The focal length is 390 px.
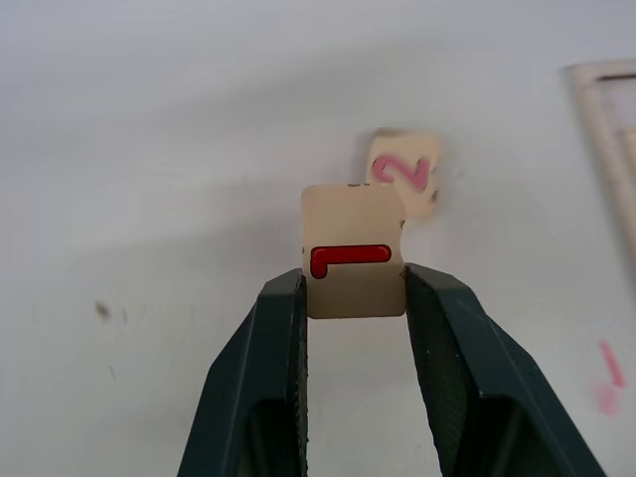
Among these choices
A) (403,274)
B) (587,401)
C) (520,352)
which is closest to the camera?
(520,352)

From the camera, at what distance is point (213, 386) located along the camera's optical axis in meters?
0.06

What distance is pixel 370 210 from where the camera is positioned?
0.10 metres

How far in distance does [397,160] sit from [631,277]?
92 mm

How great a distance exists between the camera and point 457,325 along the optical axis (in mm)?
68

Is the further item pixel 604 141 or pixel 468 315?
pixel 604 141

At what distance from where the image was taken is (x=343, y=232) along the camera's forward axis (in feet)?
0.33

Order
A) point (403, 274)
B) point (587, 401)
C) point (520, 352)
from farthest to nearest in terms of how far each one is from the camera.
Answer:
point (587, 401) > point (403, 274) > point (520, 352)

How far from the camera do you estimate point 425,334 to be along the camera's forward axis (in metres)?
0.08

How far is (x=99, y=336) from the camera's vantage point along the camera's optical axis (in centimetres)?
14.1

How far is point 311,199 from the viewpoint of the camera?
0.10 m

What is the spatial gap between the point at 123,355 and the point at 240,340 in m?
0.09

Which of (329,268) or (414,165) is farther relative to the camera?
(414,165)

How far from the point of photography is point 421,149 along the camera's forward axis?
6.10 inches

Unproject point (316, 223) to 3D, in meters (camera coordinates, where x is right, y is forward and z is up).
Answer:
(0.000, 0.101, 0.004)

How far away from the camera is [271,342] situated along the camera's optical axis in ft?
0.22

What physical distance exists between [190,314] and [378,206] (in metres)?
0.08

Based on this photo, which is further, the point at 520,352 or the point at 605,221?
the point at 605,221

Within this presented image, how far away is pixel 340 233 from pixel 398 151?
7.0 centimetres

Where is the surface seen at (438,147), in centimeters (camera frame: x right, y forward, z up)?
(4.8, 15.5, 3.7)

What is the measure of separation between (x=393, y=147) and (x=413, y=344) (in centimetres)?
8.9

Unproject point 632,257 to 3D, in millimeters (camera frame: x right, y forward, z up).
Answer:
(113, 138, -6)

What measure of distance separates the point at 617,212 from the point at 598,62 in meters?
0.07
